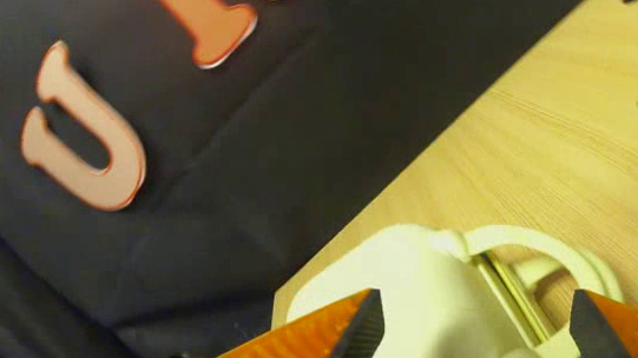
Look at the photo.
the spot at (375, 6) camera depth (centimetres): 55.1
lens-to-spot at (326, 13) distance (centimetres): 55.4
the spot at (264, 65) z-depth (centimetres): 58.8
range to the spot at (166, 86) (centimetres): 58.9
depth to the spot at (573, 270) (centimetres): 18.9
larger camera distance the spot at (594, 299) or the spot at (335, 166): spot at (335, 166)
